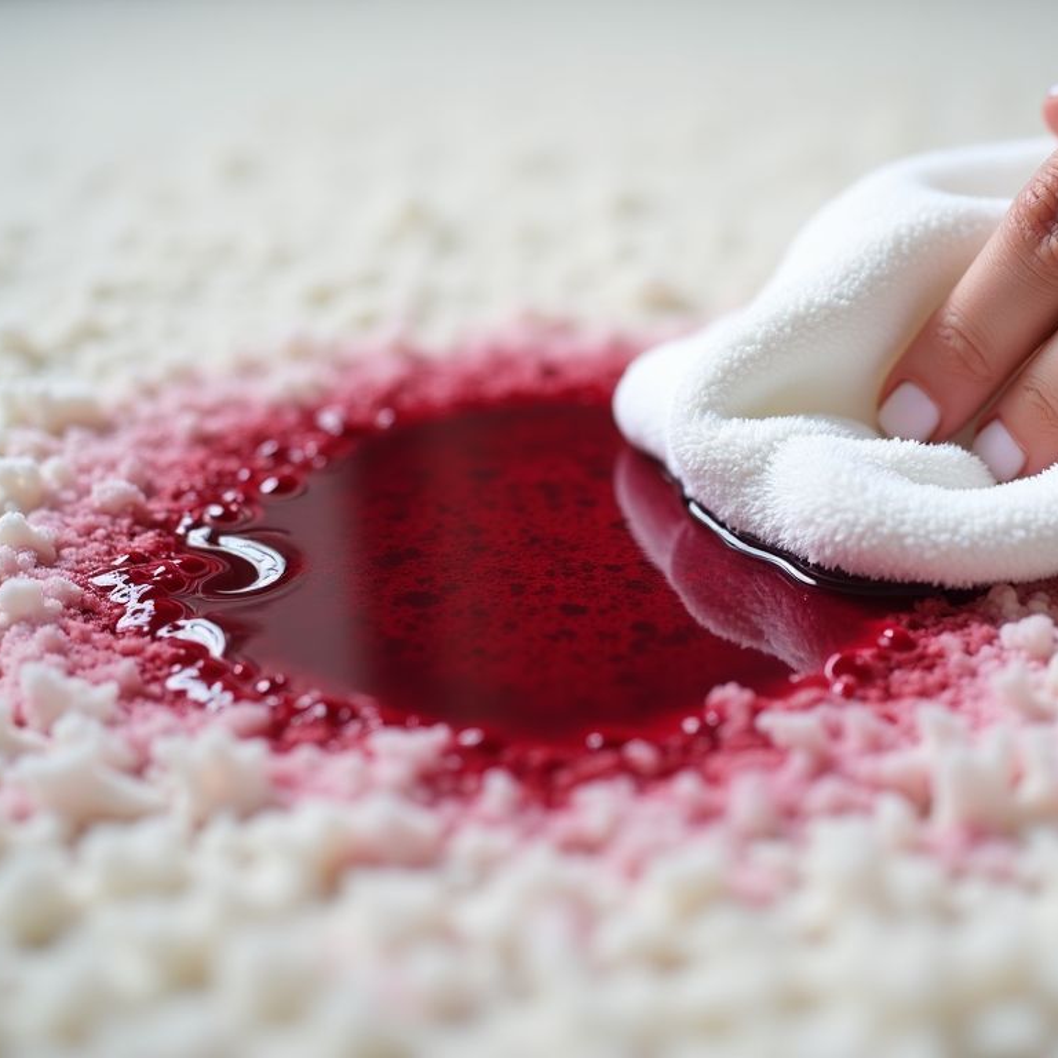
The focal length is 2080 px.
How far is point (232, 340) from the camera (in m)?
0.547
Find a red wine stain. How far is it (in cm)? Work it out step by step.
Position in the image: (478, 588)
Edges: (101, 571), (912, 644)
Apparent size = sqrt((912 - 101)^2 + (644 - 571)^2) = 814 px
Actual size: about 17.1 cm
Depth = focal length * actual size / apparent size = 2080 * 17.1 / 814 = 43.7 cm
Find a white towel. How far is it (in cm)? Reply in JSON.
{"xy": [940, 498], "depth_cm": 41.8}
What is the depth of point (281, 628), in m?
0.423
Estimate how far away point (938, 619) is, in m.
0.417
